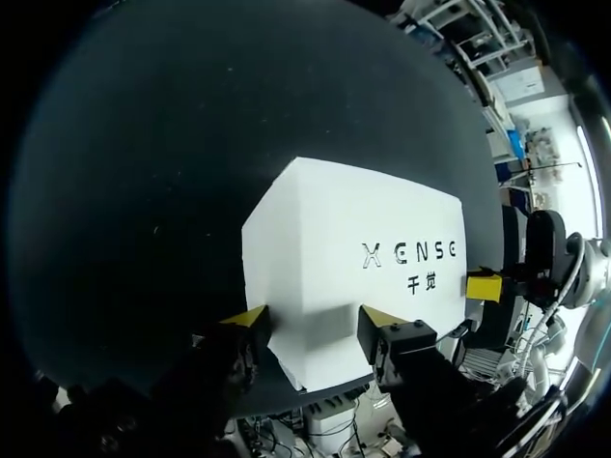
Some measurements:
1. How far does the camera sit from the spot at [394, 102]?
21.1 centimeters
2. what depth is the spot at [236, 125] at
13.7 centimeters
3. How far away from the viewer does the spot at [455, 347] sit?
101.3 centimeters
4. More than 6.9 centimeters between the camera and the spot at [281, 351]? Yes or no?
yes
